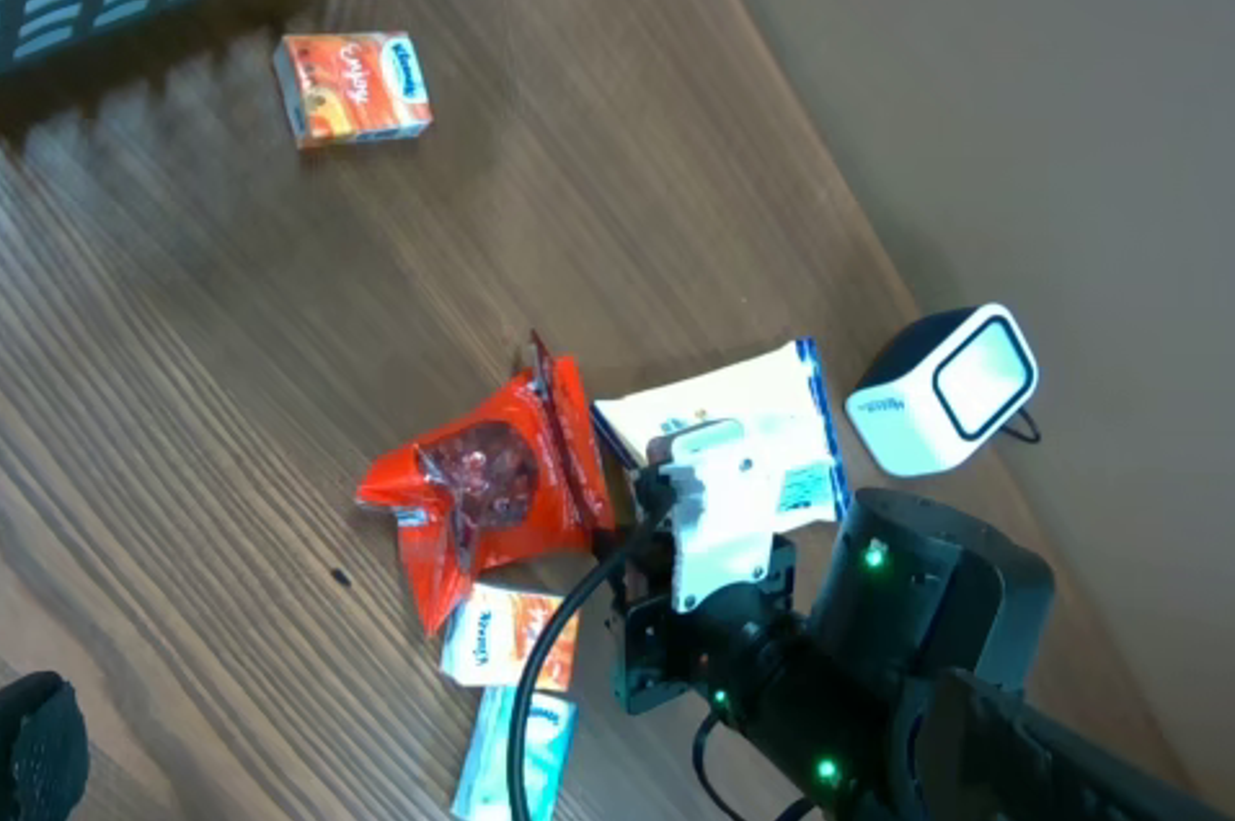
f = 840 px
Would you mind estimating how wide the small orange box seen at [350, 73] is? No need to be exact. Don't use digits.
Answer:
Eight centimetres
What distance is there between the red snack bag seen at [492, 484] and the small orange box seen at [350, 73]? No need to be exact. Don't use digits.
Answer:
Twenty-three centimetres
